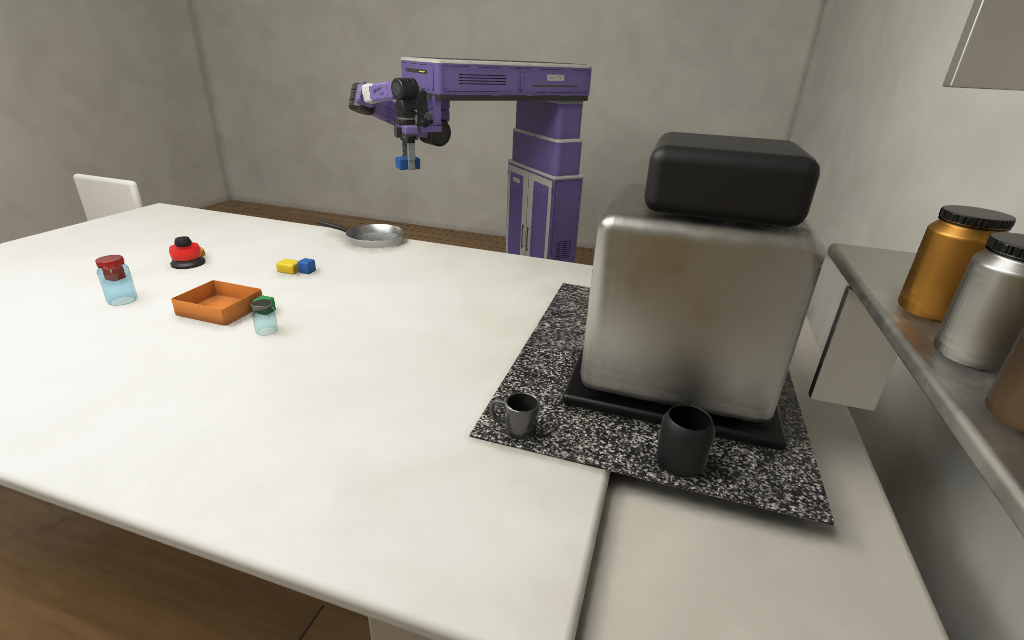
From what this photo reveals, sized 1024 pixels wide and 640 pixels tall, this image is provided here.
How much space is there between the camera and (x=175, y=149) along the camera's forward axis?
15.869ft

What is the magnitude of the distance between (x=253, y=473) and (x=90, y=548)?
119.3 centimetres

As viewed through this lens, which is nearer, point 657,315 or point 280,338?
point 657,315

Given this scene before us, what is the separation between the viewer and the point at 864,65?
7.766 ft

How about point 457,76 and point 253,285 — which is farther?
point 457,76

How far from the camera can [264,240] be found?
217.9 centimetres

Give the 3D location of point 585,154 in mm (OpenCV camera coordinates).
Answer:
(597, -1344, 4231)

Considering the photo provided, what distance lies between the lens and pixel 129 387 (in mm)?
1220

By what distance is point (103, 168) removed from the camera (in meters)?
4.26

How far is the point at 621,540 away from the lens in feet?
3.06

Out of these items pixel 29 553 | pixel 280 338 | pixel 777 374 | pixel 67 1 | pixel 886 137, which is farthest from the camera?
pixel 67 1

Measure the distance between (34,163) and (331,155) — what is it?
2.15 meters

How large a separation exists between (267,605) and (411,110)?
65.16 inches

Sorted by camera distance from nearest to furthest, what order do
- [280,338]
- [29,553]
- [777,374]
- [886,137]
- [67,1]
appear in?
[777,374] < [280,338] < [29,553] < [886,137] < [67,1]

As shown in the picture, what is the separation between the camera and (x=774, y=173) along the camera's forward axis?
0.93 metres

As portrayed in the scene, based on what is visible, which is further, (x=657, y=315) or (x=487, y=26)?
(x=487, y=26)

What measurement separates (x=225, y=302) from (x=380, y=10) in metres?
3.60

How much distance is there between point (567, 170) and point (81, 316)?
196.2cm

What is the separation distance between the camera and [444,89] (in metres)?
2.09

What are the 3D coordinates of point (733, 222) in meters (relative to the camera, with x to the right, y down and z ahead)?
(0.424, -0.187, 0.998)

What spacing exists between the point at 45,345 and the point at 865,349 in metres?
1.95

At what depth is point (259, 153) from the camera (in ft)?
17.01

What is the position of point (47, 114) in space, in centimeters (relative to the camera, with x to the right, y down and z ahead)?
(-340.8, -150.8, 382.4)
